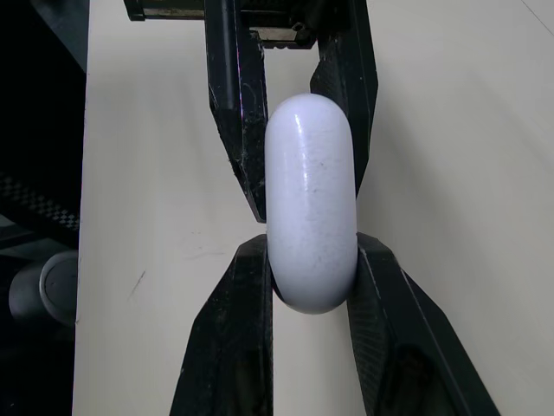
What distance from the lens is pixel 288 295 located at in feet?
0.242

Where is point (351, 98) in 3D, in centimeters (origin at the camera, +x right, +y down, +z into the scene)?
(2.1, -3.2, 9.5)

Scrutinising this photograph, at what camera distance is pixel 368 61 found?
98mm

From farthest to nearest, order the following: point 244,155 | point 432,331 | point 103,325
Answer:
1. point 103,325
2. point 244,155
3. point 432,331

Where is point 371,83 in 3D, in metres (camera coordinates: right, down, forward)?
(0.027, -0.036, 0.096)

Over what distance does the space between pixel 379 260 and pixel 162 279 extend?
18.0 centimetres

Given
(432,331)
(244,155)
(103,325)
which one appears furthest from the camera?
(103,325)

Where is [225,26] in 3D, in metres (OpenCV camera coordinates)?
(-0.014, -0.050, 0.092)

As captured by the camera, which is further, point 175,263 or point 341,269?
point 175,263

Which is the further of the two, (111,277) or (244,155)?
(111,277)

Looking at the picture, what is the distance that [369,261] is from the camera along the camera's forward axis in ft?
0.235

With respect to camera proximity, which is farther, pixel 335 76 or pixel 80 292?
pixel 80 292

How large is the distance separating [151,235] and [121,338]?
0.222ft

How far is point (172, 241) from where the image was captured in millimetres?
231

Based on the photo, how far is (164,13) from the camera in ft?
0.369

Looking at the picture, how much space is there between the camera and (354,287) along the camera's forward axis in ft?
0.252

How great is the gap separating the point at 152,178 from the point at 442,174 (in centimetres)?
20.8

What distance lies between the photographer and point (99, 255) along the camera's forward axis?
0.775 feet

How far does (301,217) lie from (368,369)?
0.034 m

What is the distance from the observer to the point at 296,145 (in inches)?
2.87

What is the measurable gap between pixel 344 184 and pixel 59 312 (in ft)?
0.908

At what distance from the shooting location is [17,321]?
0.306 m

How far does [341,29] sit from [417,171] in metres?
0.158
